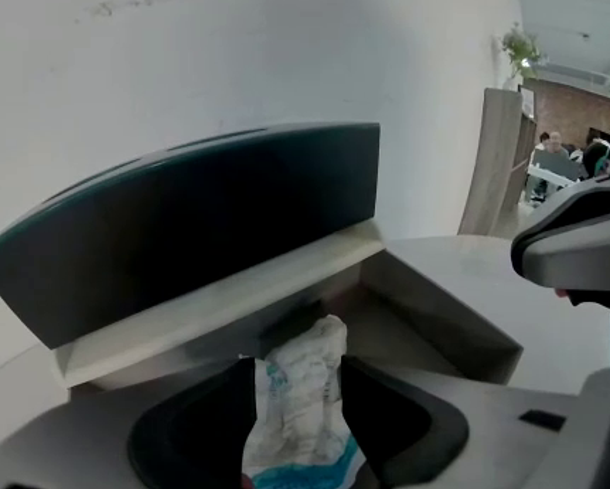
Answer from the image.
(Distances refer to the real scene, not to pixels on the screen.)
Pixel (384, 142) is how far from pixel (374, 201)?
26.3 centimeters

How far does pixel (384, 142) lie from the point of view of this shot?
35.3 centimeters

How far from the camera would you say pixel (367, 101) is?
29.5 centimeters

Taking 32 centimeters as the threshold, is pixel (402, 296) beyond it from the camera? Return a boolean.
False

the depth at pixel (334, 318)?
14.9 centimeters

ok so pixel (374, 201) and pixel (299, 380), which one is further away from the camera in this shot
Pixel (374, 201)

